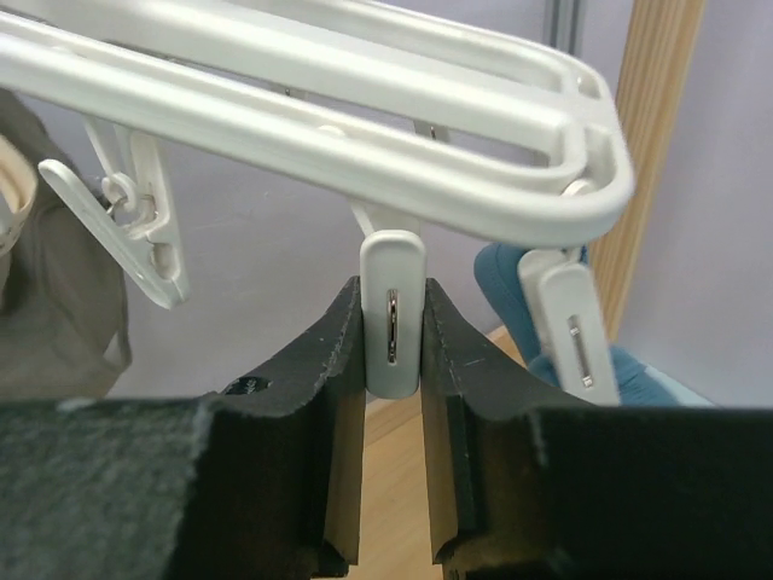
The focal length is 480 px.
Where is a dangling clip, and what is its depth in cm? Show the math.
Pixel: (393, 259)
Opposite edges: (362, 302), (424, 297)
Apparent size = sqrt((424 - 362)^2 + (302 - 297)^2) = 62 px
Actual size: about 1.5 cm
Distance = focal length * actual size / apparent size = 480 * 1.5 / 62 = 11.6 cm
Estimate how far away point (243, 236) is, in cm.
44.0
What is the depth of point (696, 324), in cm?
47.7
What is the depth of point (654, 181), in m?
0.39
